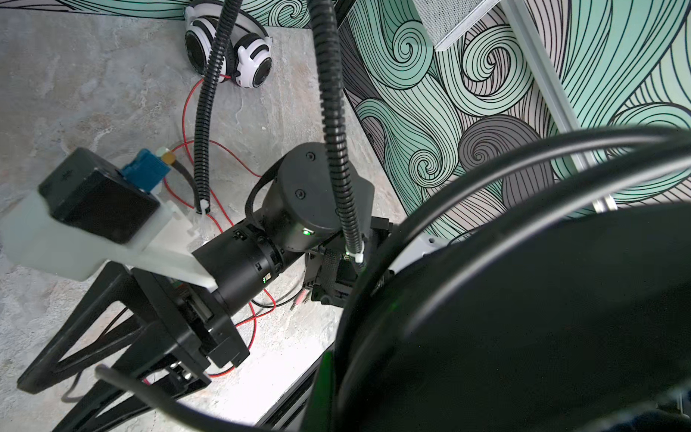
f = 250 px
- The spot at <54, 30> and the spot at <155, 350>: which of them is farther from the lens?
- The spot at <54, 30>
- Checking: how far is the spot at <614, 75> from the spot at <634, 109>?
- 2.7 inches
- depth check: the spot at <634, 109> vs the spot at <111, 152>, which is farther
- The spot at <634, 109>
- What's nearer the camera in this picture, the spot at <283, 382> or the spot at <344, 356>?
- The spot at <344, 356>
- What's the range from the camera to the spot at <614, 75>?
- 18.6 inches
